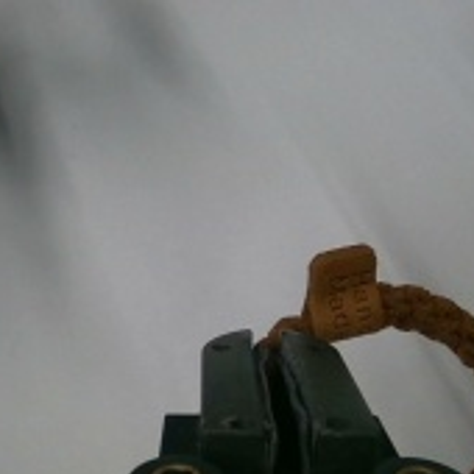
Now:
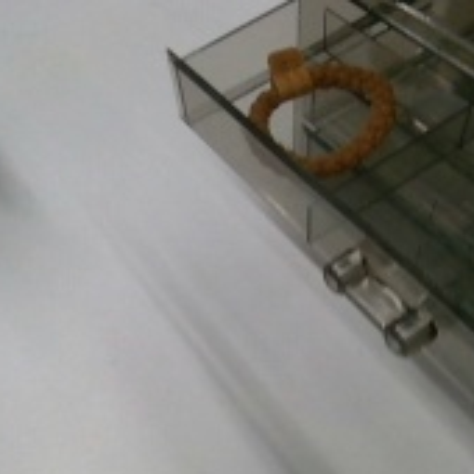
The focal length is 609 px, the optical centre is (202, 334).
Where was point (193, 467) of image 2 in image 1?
out of view
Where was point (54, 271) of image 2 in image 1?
[229, 181]
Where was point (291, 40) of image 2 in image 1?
out of view
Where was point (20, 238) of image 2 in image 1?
[189, 131]
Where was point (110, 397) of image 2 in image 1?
hidden
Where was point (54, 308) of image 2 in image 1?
[225, 230]
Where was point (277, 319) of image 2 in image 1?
out of view
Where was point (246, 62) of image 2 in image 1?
out of view
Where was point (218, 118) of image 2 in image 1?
out of view
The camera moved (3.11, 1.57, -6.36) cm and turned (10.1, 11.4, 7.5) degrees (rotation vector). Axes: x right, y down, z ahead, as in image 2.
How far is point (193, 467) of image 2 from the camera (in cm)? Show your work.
Match in image 1: out of view, so can't triangulate
Depth ≈ 23.5 cm
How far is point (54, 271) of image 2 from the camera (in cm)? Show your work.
Match in image 1: (229, 181)
Lens distortion: small
With the camera's turn undone = (229, 181) rotated by (-10.1, -11.4, -7.5) degrees = (95, 296)
Shift in x = 95 − 54 = 41 px
Pixels from centre = 95 − 202 = -107 px
Depth = (focal length × move right − pixels from centre × move ahead) / shift = (609 × 3.11 − (-107) × (-6.36)) / 41 = (1893.99 − 680.52) / 41 = 1213.47 / 41 = 29.6 cm
